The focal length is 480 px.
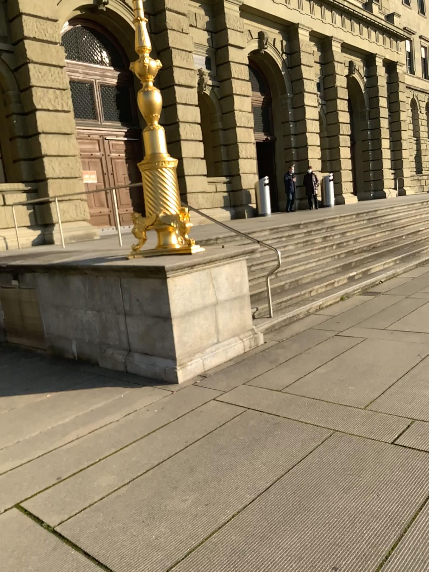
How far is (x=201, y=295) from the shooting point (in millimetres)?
4910

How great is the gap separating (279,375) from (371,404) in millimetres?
1016

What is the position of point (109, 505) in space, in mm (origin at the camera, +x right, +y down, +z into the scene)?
(-569, 1232, 2621)

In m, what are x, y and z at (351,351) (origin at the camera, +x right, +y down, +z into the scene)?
(1.35, 0.70, 4.70)

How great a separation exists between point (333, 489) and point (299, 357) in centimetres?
226

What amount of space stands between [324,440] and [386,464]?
451 mm

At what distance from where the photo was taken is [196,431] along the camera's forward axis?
340 cm

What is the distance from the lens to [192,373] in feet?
15.7

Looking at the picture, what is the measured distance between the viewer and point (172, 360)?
462cm

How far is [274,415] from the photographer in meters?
3.52

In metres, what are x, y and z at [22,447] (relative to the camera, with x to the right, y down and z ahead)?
(-1.36, 1.19, 3.41)

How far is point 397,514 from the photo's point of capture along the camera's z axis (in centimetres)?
227

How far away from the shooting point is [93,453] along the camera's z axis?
3232 millimetres

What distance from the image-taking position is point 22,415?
3.94 meters

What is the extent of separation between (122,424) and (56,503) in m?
0.99

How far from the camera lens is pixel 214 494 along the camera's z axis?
261 cm

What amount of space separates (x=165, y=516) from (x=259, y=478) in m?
0.57
